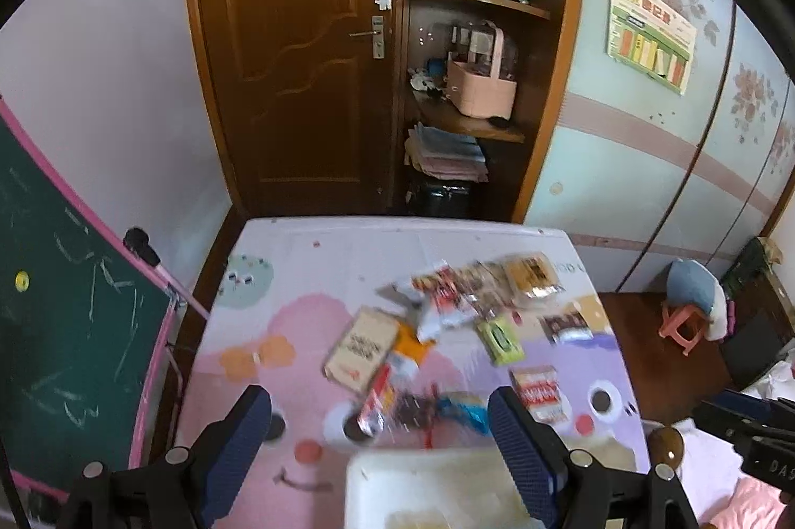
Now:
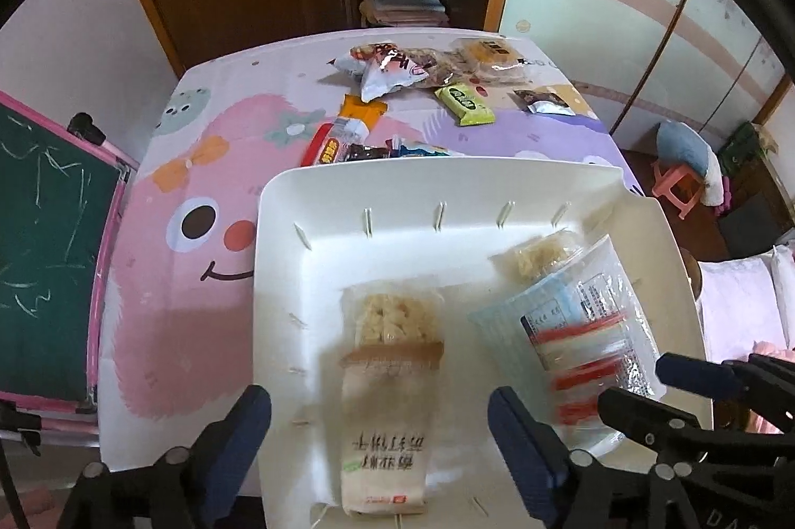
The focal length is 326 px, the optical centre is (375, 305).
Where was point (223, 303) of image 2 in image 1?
[293, 508]
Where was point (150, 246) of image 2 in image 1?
hidden
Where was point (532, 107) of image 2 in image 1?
[556, 336]
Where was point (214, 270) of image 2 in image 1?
[285, 476]
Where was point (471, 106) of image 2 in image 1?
[507, 347]
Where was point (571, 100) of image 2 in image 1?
[591, 314]
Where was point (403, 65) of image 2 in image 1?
[456, 304]
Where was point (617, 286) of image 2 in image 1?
hidden
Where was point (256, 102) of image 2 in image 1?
[319, 303]
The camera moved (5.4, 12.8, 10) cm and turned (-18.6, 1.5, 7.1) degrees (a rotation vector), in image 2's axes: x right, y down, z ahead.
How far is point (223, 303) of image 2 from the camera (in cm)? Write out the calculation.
Match in image 1: (293, 508)
Lens distortion: too large to triangulate
Estimated depth ≈ 26.4 cm
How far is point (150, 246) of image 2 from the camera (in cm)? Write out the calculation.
Match in image 1: hidden, so can't triangulate
Estimated depth ≈ 28.7 cm
